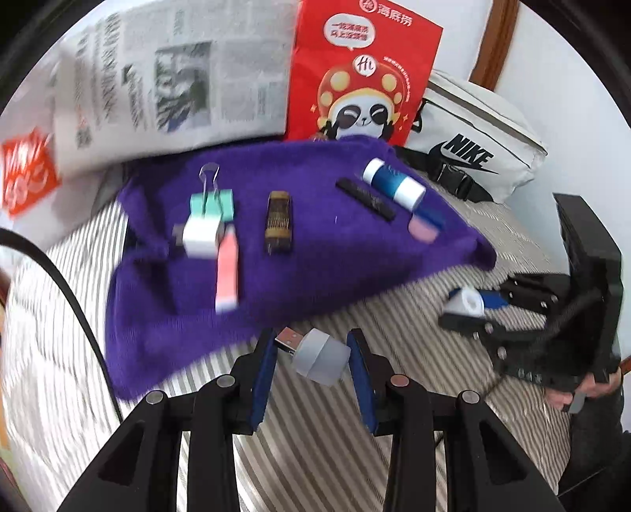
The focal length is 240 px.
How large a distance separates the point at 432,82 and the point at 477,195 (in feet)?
0.705

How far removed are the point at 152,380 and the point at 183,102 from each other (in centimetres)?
25.5

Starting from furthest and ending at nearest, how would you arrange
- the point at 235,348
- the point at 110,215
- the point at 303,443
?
the point at 110,215
the point at 235,348
the point at 303,443

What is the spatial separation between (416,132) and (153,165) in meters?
0.409

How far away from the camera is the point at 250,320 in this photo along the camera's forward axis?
14.1cm

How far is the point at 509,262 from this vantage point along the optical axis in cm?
26.6

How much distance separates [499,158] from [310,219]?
38.5cm

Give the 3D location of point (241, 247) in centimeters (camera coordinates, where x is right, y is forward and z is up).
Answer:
(-6.0, 20.1, 2.2)

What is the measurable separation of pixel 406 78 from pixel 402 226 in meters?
0.242

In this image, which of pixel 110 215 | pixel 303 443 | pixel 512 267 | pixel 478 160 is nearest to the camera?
pixel 303 443

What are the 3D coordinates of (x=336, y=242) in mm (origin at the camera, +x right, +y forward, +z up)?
(23, 221, 29)

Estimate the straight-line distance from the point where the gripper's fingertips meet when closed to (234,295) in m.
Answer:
0.063

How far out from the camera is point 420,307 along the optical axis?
0.648ft

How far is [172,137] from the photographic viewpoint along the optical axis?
190 millimetres

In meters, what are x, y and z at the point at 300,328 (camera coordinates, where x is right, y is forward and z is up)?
(-0.008, 0.171, -0.039)

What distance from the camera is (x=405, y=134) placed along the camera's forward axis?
348 millimetres

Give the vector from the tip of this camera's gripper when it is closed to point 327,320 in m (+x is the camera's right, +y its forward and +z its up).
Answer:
(0.012, 0.047, 0.000)

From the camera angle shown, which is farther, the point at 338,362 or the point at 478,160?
the point at 478,160

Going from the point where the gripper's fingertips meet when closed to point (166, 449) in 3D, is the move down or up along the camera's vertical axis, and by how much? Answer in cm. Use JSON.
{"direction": "down", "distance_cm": 1.9}

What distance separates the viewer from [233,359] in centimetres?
15.0

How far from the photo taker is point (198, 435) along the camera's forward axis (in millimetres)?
51

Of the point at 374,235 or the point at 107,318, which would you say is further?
the point at 374,235

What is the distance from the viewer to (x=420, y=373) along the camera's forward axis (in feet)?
0.531

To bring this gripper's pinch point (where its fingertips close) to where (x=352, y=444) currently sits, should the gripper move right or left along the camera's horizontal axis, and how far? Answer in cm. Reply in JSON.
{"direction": "right", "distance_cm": 2.7}

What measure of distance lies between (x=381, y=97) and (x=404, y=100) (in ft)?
0.166

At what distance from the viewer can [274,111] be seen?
238 mm

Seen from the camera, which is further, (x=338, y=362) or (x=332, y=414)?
(x=332, y=414)
